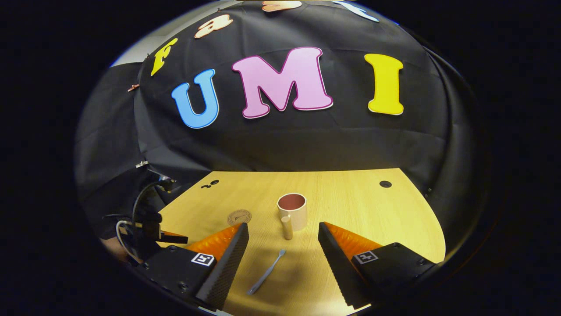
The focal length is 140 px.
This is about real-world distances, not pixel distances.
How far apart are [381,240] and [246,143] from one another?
26.93 inches

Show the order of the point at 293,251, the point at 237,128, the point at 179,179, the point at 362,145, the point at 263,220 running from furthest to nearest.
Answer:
the point at 179,179 → the point at 237,128 → the point at 362,145 → the point at 263,220 → the point at 293,251

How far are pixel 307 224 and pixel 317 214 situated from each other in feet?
0.165

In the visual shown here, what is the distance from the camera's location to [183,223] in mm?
405

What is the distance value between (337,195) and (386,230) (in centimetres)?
23.6

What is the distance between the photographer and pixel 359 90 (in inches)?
16.47

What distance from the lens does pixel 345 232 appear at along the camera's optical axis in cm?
11.0

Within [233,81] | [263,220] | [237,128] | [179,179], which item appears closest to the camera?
[263,220]

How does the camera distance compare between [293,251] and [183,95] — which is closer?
[293,251]

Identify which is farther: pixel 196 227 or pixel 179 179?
pixel 179 179

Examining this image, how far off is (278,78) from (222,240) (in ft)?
1.885

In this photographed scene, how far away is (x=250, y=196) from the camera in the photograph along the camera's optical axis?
0.560 meters

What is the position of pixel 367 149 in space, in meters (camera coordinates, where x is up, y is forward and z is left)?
(0.062, 0.543, -0.388)

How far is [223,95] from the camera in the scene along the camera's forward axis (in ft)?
1.726

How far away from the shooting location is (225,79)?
0.481 meters

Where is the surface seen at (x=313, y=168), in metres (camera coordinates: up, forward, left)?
(-0.036, 0.669, -0.160)

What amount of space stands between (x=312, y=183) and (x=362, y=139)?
1.006 ft

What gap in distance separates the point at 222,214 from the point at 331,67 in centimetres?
75.5

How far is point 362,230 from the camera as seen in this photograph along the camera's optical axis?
28.8 centimetres

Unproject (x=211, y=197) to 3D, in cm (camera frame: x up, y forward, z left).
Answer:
(-18.9, 58.8, 32.2)

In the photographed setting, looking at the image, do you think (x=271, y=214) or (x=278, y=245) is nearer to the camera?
(x=278, y=245)

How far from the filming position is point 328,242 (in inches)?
4.09

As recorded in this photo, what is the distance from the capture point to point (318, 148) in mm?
600
